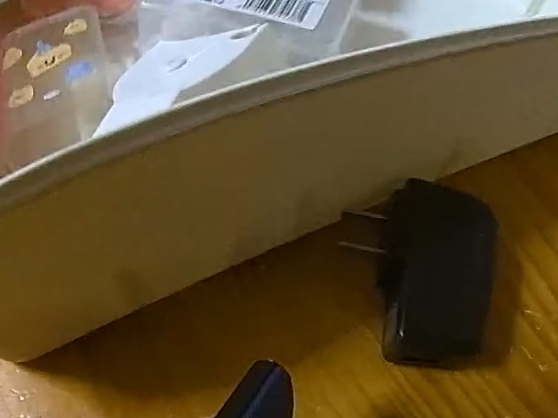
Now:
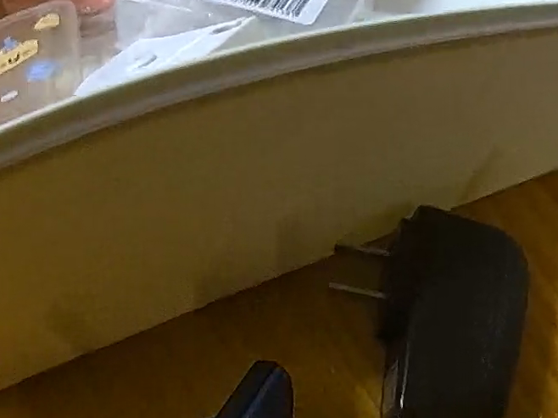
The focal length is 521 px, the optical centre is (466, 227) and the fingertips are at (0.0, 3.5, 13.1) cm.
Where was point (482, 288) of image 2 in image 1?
[461, 243]
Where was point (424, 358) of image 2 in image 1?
[415, 307]
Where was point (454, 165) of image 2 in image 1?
[437, 145]
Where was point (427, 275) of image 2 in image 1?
[415, 239]
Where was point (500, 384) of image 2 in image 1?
[476, 324]
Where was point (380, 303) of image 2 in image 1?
[379, 258]
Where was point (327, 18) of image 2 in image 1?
[326, 23]
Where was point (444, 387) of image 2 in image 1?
[432, 330]
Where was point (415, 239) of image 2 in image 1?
[404, 210]
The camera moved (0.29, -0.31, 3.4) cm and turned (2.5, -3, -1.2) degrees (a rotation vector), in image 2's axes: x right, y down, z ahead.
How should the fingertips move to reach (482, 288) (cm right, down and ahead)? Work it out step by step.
In image 1: (461, 243)
Lens distortion: small
With the camera's turn undone = (461, 243) rotated by (-2.5, 3, 1.2) degrees = (488, 266)
Shift in y = 266 - 288 = -22 px
Pixels from centre = 266 - 227 = 39 px
Depth = (focal length * move down - pixels from centre * move ahead) / shift = (521 * (-0.31) - 39 * 3.4) / (-22) = (-161.51 - 132.6) / (-22) = -294.11 / (-22) = 13.4 cm
Right of the camera = (x - centre x) * depth / focal length = (482 - 466) * 13.4 / 521 = 0.4 cm
Down from the camera = (y - centre y) * depth / focal length = (288 - 227) * 13.4 / 521 = 1.6 cm
Offset = (right, down, depth) - fingertips = (0.4, 1.6, 13.4) - (0.0, 3.5, 13.1) = (0.4, -1.9, 0.3) cm
Would the fingertips close on that exact spot? maybe
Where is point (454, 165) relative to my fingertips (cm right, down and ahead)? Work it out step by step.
In image 1: (437, 145)
Lens distortion: small
With the camera's turn undone = (437, 145) rotated by (-2.5, 3, 1.2) degrees = (466, 168)
Shift in x = 466 - 454 = 12 px
Pixels from centre = 466 - 466 = 0 px
Depth = (focal length * move right - pixels from centre * move ahead) / shift = (521 * 0.29 - 0 * 3.4) / 12 = (151.09 - 0) / 12 = 151.09 / 12 = 12.6 cm
Right of the camera = (x - centre x) * depth / focal length = (454 - 466) * 12.6 / 521 = -0.3 cm
Down from the camera = (y - centre y) * depth / focal length = (165 - 227) * 12.6 / 521 = -1.5 cm
Offset = (right, down, depth) - fingertips = (-0.3, -1.5, 12.6) - (0.0, 3.5, 13.1) = (-0.3, -5.0, -0.5) cm
Would the fingertips close on that exact spot? no
